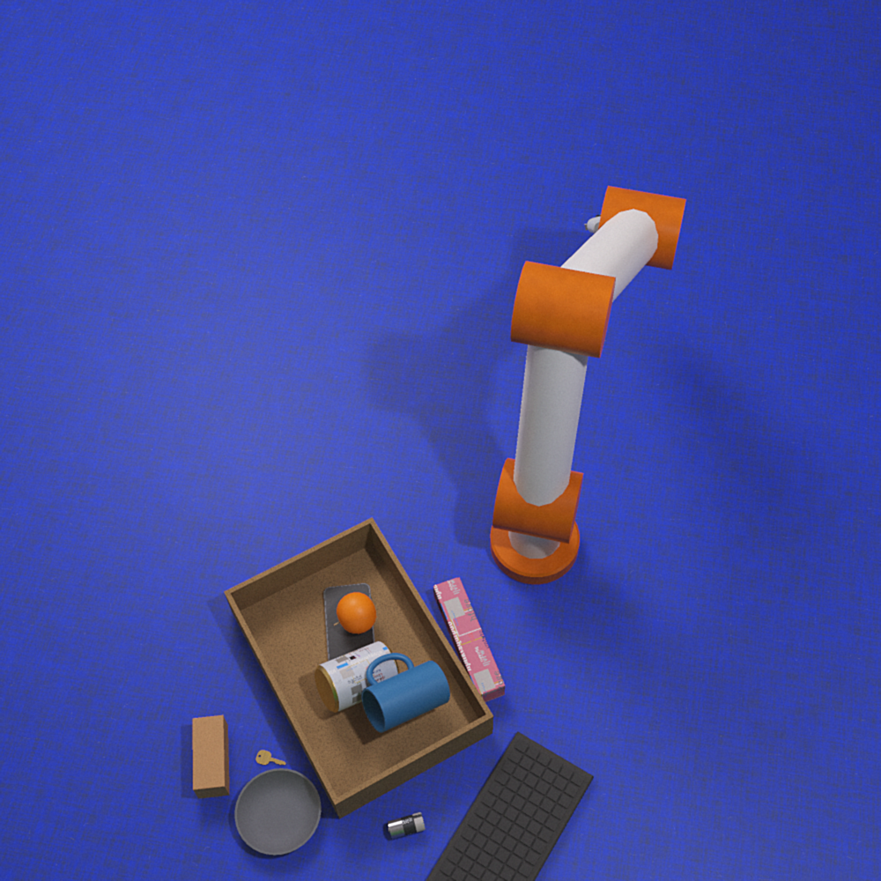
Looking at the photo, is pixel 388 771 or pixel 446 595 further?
pixel 446 595

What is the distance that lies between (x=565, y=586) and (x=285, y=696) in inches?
18.71

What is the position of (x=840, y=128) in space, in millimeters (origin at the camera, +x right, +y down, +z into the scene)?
(800, -624, 2586)

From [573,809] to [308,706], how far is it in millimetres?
427

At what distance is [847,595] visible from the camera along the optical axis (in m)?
2.057

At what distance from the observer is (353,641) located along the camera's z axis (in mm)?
2023

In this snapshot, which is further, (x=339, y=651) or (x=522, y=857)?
(x=339, y=651)

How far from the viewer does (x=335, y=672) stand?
190.1 cm

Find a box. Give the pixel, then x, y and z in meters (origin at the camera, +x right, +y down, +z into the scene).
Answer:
(469,639), at (0.044, 0.305, 1.989)

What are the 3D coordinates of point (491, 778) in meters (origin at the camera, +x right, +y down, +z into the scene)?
(0.074, 0.497, 1.902)

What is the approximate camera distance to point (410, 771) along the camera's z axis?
6.188 ft

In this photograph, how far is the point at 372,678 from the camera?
6.228ft

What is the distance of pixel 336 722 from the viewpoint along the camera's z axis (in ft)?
6.441

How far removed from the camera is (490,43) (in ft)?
8.977

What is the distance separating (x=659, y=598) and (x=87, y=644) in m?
0.908

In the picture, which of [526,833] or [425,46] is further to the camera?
[425,46]

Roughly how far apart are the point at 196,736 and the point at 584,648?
605 millimetres

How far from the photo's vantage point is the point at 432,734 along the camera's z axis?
1950 mm
